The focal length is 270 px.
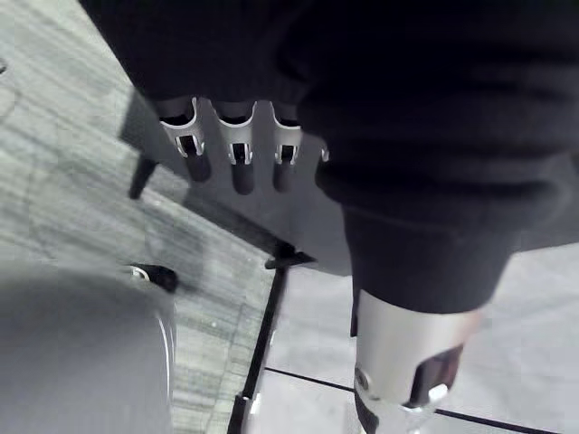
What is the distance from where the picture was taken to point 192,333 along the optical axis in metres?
0.664

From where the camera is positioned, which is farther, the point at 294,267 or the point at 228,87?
the point at 294,267

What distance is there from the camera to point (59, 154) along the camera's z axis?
0.569 m

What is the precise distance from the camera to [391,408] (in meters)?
0.071

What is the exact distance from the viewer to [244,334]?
0.750 metres

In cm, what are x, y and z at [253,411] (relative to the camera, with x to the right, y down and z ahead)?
(-10.9, 47.5, 70.1)

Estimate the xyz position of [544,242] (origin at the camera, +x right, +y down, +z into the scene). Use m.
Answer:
(0.344, 0.023, 0.378)

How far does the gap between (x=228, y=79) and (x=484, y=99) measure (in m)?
0.055

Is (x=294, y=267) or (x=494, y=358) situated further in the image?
(x=294, y=267)

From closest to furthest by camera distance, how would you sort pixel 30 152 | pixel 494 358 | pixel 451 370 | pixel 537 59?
pixel 537 59 < pixel 451 370 < pixel 494 358 < pixel 30 152

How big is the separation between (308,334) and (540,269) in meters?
0.481

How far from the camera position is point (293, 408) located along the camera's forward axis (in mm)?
616

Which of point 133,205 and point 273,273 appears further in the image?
point 273,273

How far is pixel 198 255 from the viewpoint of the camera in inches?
27.90

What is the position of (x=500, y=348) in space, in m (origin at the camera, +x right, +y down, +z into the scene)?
(0.282, 0.169, 0.377)

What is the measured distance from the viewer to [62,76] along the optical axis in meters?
0.597

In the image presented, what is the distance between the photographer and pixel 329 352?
609mm

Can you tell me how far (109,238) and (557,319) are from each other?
78.1 cm

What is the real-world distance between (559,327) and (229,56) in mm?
475

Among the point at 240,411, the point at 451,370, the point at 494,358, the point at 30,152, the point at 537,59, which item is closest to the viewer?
the point at 537,59

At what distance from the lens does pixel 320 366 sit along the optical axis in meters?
0.611

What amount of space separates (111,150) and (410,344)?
2.473 feet

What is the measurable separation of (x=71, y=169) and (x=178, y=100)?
0.662 metres
